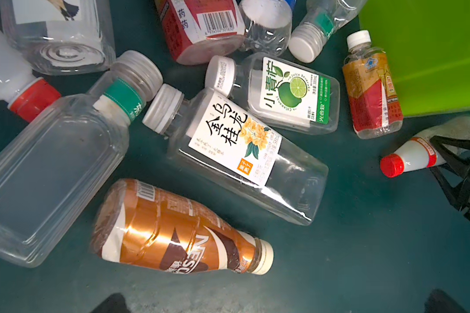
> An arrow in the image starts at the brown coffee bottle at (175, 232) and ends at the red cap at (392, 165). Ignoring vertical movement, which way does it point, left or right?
right
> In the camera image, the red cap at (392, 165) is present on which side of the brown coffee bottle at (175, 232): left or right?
right
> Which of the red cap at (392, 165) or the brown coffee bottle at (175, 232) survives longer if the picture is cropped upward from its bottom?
the red cap
